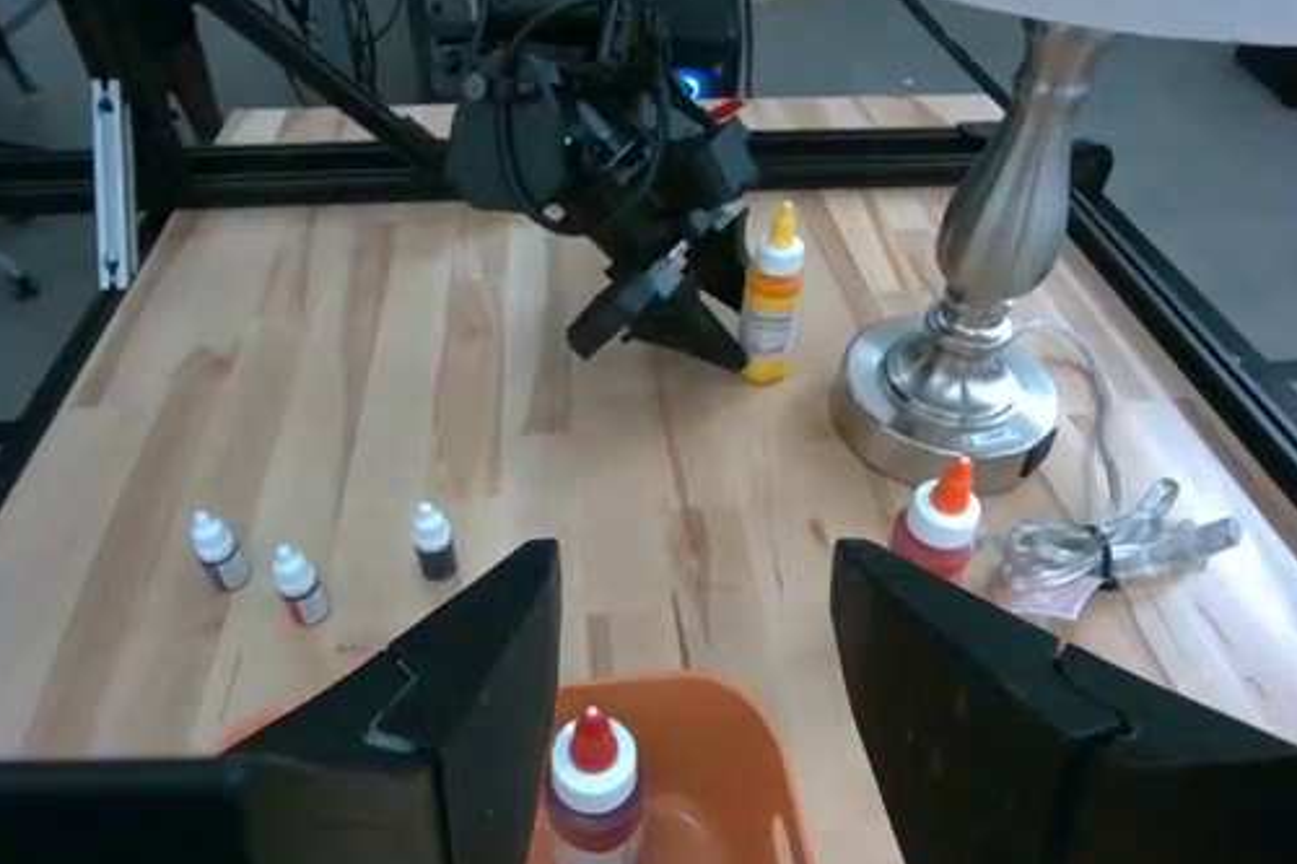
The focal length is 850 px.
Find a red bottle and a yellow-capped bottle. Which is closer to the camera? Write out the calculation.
Red bottle: pixel (935, 528), depth ≈ 34.4 cm
Yellow-capped bottle: pixel (779, 265), depth ≈ 48.3 cm
Comparison: 34.4 < 48.3
Answer: red bottle
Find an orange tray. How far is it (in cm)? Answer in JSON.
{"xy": [727, 862], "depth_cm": 32.8}
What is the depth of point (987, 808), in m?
0.07
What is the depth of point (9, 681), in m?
0.39
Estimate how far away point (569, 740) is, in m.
0.27
